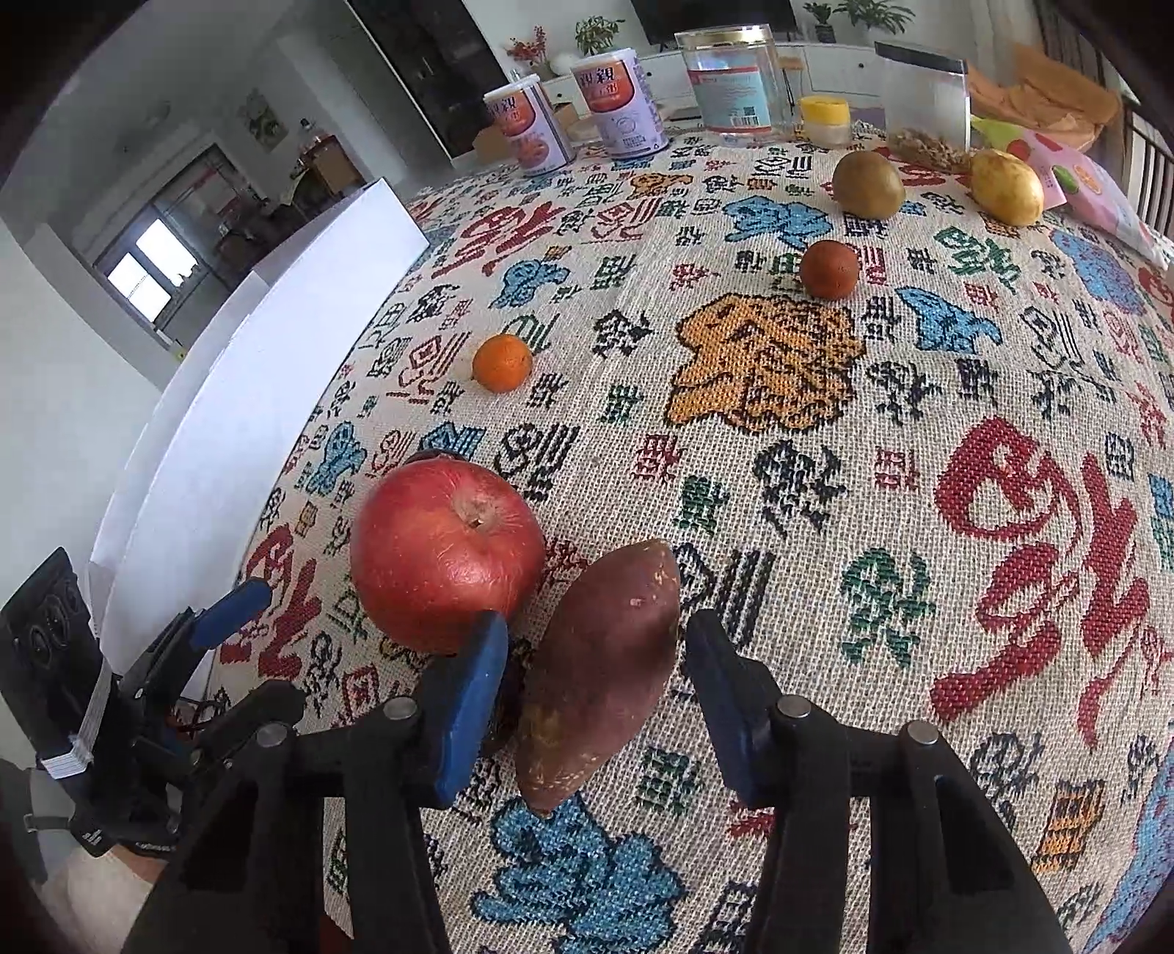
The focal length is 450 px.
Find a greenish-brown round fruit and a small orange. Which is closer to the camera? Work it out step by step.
Greenish-brown round fruit: at (866, 183), depth ≈ 18.7 cm
Small orange: at (503, 362), depth ≈ 21.8 cm
Compare the depths: 18.7 < 21.8
Closer to the camera: greenish-brown round fruit
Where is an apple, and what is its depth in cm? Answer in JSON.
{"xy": [446, 541], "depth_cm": 12.9}
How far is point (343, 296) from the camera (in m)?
0.317
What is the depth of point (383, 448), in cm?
25.3
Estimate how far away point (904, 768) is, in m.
0.057
